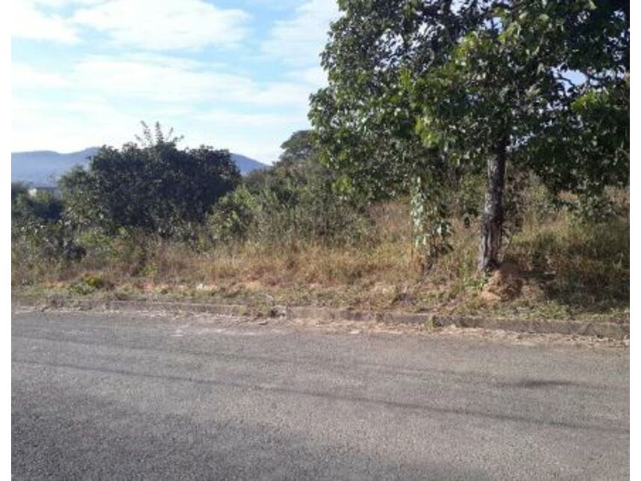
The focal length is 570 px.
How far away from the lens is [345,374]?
16.0ft

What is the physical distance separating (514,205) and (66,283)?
7.39 m

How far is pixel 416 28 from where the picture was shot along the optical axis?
23.2 ft

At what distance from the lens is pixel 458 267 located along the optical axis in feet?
25.0

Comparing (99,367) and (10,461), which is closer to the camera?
(10,461)

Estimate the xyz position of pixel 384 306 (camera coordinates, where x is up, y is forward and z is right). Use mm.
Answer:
(-793, 6930, 766)

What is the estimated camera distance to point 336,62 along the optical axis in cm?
741

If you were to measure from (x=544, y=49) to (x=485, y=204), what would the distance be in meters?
2.09

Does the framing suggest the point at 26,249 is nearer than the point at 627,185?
No

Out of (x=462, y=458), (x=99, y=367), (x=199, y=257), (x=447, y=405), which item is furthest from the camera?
(x=199, y=257)

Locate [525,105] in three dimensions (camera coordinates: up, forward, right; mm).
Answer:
(1364, 5793, 2065)

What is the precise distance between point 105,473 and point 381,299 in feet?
14.3

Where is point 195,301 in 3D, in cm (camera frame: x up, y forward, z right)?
(-84, 795, -173)

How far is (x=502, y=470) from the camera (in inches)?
127

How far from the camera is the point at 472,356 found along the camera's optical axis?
17.1 ft

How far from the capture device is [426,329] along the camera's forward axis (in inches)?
244

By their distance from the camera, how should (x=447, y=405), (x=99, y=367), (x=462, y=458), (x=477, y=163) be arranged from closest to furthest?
1. (x=462, y=458)
2. (x=447, y=405)
3. (x=99, y=367)
4. (x=477, y=163)

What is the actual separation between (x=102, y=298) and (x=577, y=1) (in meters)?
7.13

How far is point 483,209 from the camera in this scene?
23.7ft

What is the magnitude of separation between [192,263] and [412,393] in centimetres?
632

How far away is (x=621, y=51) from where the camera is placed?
223 inches

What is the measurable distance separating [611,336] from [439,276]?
7.95ft

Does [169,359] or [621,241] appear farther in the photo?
[621,241]
